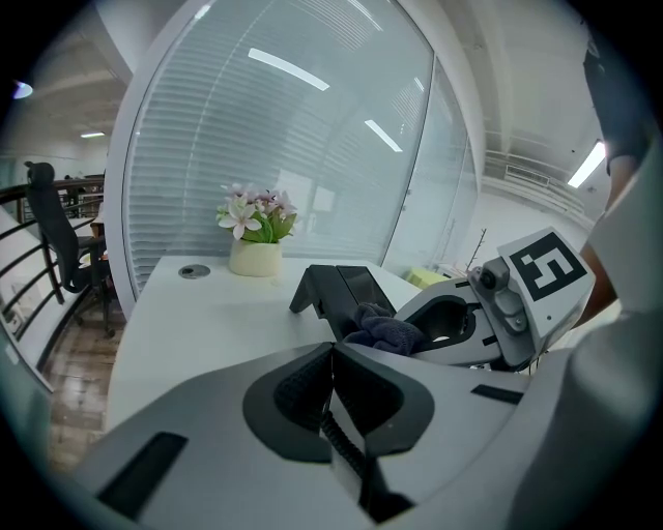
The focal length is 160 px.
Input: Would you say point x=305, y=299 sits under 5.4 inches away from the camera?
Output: no
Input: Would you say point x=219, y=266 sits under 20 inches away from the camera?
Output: yes
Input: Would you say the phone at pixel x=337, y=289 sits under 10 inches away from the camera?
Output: yes
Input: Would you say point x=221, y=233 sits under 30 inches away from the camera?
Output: yes
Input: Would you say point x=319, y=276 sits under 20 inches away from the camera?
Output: yes
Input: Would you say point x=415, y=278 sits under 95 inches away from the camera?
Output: yes
